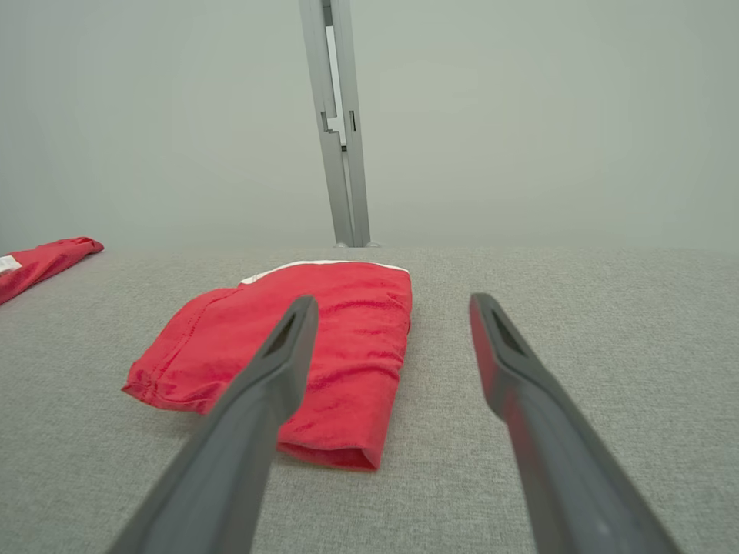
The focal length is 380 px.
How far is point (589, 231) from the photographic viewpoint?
71.9cm

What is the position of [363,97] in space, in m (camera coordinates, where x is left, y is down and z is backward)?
(0.010, -0.321, -0.675)

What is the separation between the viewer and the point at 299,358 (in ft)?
0.297

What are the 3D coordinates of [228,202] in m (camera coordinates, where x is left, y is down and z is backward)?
(0.302, -0.159, -0.818)

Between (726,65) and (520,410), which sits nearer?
(520,410)

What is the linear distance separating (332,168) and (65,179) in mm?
628

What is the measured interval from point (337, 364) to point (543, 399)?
0.551ft

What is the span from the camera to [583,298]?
341 mm

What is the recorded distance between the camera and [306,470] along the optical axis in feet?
0.720

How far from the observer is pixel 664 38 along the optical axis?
555 mm

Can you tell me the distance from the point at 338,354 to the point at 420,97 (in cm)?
56.6

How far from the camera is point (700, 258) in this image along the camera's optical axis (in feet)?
1.316

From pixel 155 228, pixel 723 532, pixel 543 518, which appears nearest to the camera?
pixel 543 518

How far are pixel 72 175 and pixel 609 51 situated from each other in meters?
1.089

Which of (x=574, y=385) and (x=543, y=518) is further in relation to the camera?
(x=574, y=385)

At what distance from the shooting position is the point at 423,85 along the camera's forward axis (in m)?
0.649

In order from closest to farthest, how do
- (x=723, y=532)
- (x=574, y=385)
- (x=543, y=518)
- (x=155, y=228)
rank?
(x=543, y=518)
(x=723, y=532)
(x=574, y=385)
(x=155, y=228)

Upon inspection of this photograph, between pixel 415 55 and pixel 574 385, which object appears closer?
pixel 574 385

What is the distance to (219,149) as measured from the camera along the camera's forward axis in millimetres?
764

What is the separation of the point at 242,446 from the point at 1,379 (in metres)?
0.380

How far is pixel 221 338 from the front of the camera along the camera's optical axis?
255 mm

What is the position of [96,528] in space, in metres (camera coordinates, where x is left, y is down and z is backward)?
(0.149, 0.138, -0.204)

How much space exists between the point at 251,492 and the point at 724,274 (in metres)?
0.490
